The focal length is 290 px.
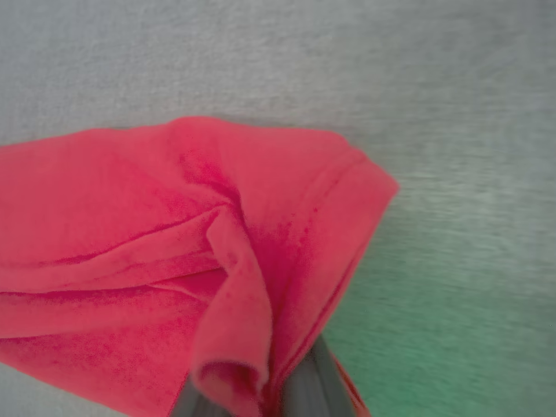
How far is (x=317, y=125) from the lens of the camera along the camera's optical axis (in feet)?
0.360

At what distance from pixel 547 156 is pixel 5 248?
0.806ft

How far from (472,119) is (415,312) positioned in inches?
2.62

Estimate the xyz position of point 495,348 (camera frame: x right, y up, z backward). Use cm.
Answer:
(6.8, -4.4, -9.2)

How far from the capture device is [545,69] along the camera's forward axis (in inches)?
3.61

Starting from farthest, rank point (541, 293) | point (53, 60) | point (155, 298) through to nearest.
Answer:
point (53, 60), point (155, 298), point (541, 293)

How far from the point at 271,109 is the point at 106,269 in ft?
0.337

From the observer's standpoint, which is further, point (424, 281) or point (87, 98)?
point (87, 98)

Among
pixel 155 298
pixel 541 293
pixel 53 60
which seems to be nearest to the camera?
pixel 541 293

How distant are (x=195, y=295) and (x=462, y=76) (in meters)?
0.124

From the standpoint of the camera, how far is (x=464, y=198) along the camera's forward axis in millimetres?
96

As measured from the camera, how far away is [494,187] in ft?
0.307

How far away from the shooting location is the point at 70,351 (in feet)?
0.461

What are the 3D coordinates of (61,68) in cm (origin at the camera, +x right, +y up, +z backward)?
(-12.8, 8.3, -15.6)

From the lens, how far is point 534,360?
0.089m

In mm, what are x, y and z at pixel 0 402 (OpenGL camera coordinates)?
(-197, -139, -179)

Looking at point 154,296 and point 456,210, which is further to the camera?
point 154,296

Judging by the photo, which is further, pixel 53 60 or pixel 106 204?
pixel 53 60

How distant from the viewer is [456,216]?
9.6 cm

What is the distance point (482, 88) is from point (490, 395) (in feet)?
0.324

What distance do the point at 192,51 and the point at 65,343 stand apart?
6.43 inches

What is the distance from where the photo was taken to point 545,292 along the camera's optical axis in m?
0.089

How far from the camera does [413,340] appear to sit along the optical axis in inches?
3.90
